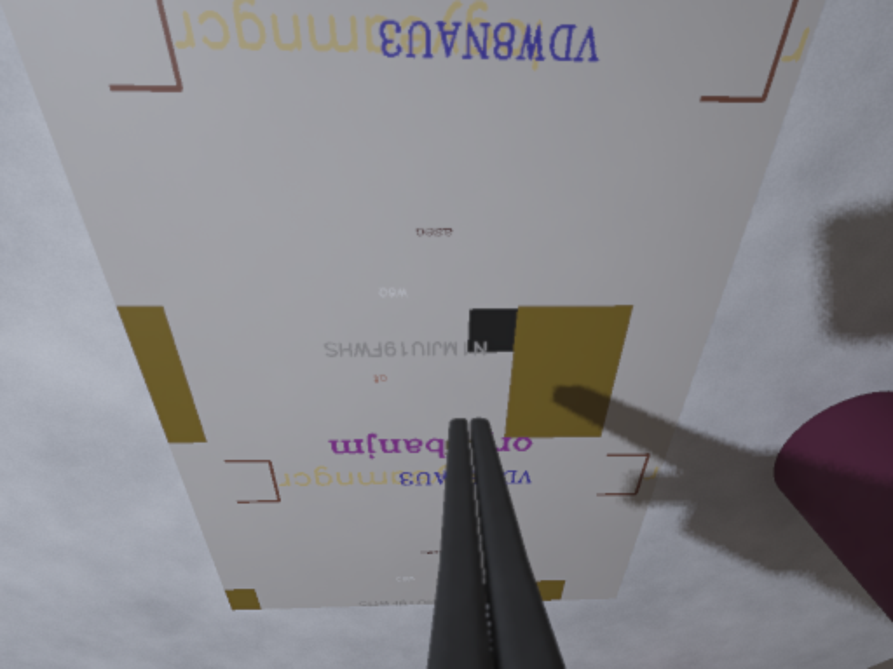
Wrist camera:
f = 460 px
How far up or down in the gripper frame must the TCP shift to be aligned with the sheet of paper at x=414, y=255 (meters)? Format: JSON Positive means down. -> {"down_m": -0.034}
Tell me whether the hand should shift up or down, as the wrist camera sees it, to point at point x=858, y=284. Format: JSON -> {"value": "up"}
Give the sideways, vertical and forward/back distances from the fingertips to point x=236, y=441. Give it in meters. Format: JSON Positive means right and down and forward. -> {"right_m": -0.091, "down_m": 0.044, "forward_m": 0.043}
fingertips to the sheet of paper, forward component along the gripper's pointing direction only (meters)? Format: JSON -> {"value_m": 0.045}
